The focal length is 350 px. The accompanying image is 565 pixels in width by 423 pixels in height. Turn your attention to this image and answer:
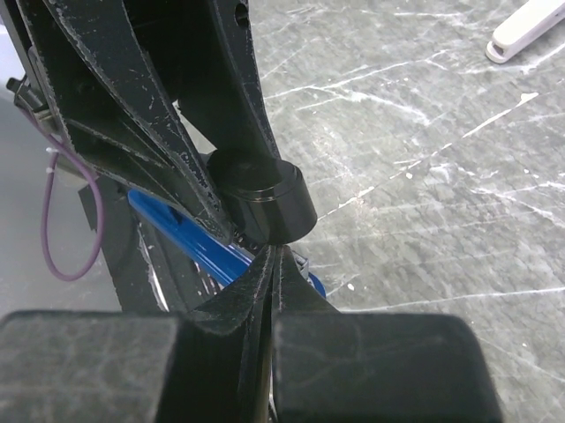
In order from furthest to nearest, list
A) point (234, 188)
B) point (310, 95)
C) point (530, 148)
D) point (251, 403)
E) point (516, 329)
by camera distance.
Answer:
point (310, 95)
point (530, 148)
point (516, 329)
point (234, 188)
point (251, 403)

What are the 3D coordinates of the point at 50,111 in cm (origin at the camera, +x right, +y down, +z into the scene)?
(-9.8, -4.0, 14.1)

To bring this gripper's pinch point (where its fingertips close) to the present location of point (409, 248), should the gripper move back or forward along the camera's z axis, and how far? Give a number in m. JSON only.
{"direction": "forward", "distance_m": 0.225}

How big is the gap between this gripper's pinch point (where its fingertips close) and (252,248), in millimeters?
25

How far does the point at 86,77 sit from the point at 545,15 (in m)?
0.456

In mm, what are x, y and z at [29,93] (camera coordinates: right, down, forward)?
(-108, -48, 143)

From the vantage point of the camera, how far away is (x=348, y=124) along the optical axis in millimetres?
428

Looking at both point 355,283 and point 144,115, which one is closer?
point 144,115

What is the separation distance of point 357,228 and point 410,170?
0.296ft

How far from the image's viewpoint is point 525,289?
0.341 metres

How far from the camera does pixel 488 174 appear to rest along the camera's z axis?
378 millimetres

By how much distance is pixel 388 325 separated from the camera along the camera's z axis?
0.033m

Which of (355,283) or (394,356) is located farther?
(355,283)

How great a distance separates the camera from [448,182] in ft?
1.261

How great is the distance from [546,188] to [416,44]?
0.231 meters

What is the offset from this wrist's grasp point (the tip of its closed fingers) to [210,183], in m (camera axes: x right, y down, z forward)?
(-0.025, -0.029, -0.014)

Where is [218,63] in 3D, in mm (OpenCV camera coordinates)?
(-28, -59, 138)

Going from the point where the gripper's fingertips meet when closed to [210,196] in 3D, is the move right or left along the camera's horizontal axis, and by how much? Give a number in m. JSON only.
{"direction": "left", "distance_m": 0.025}

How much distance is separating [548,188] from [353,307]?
0.241 meters

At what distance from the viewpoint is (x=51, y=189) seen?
0.489m

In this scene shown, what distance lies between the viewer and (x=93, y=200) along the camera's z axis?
46.7 centimetres

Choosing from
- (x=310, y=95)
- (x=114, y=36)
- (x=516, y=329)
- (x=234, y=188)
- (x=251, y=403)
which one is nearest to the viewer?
(x=251, y=403)

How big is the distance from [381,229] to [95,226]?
36.8 centimetres

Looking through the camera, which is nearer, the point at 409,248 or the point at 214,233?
the point at 214,233

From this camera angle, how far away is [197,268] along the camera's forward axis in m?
0.416

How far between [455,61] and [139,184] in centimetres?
41.9

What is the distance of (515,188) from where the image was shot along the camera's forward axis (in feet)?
1.209
